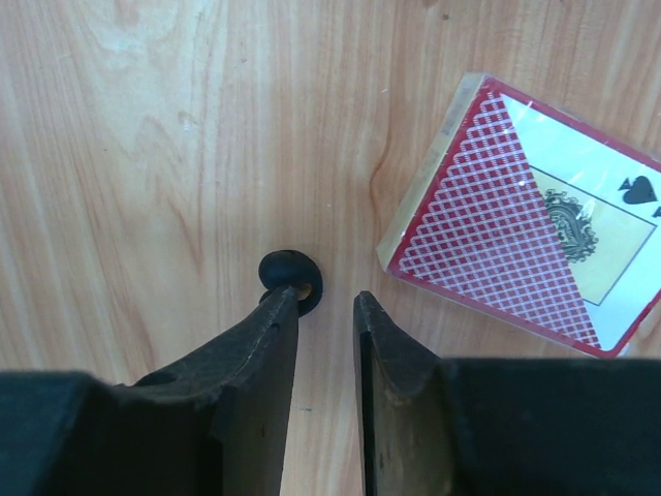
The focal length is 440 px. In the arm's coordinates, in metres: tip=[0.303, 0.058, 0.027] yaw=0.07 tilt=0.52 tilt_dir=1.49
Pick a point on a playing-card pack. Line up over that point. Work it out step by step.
Playing-card pack: pixel (553, 221)
Going straight down, the gripper lands at: (322, 283)
Gap right in the picture ≈ 0.071 m
Gap up in the picture ≈ 0.027 m
Picture right, in the arm's axes = (cos(yaw), sin(yaw)) = (cos(0.07), sin(0.07)) = (0.998, 0.070)
Picture up, in the arm's axes = (-sin(yaw), cos(yaw)) = (-0.070, 0.998)
Move = gap right · picture right + gap up · picture up = 0.071 · (0.998, 0.070) + 0.027 · (-0.070, 0.998) = (0.069, 0.032) m
Target = tip + move = (0.303, 0.058) + (0.069, 0.032) = (0.372, 0.090) m
Length of the move = √(0.069² + 0.032²) = 0.076 m
Lined up already (within 0.02 m)? 0.076 ≥ 0.02, so no
